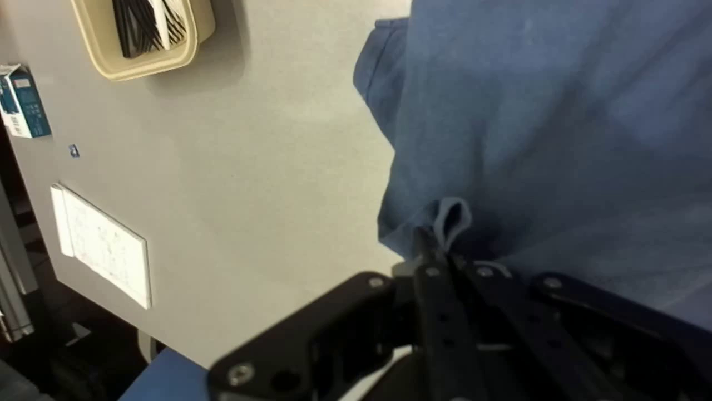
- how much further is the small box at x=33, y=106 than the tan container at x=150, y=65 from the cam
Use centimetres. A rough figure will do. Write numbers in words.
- Twenty centimetres.
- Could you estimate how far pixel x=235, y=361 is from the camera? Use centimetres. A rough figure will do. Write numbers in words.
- Nine centimetres.
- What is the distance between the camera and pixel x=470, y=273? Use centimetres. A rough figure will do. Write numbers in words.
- Thirteen centimetres.
